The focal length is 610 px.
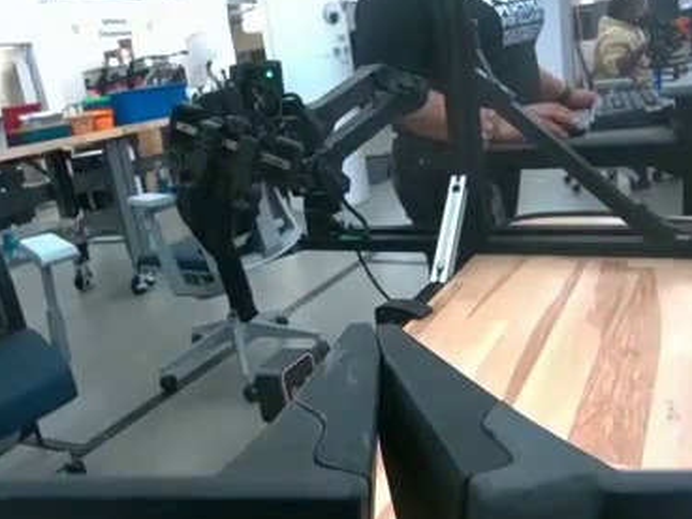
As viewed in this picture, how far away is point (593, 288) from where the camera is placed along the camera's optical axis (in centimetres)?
66.6

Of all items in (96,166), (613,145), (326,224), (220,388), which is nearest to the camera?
(326,224)

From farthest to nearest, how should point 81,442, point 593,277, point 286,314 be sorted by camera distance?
point 286,314 → point 81,442 → point 593,277

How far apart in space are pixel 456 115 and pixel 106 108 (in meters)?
2.96

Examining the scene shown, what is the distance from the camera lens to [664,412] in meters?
0.44

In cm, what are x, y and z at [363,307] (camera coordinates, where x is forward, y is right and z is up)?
(293.1, 8.1, -22.7)

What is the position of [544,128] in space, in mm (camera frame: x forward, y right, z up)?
(752, 241, 159)

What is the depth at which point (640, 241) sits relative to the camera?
73.2 centimetres

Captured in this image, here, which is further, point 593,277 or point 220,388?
point 220,388

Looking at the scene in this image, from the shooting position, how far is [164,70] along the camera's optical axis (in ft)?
14.74

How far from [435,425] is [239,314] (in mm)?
2164

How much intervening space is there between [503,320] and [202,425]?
5.668 ft

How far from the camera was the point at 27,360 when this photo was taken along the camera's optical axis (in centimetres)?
124.4

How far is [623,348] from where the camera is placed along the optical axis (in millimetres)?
531

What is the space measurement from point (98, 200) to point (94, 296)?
0.89 meters

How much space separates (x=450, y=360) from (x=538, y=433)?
494 mm

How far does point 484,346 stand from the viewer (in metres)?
0.57

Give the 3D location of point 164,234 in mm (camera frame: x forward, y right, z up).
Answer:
(2419, -730, 102)

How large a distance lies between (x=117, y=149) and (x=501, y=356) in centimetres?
325.6

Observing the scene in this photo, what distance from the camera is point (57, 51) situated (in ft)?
14.64

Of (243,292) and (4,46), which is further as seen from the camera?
(4,46)

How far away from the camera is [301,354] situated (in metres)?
0.48

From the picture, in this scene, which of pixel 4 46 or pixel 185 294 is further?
pixel 4 46
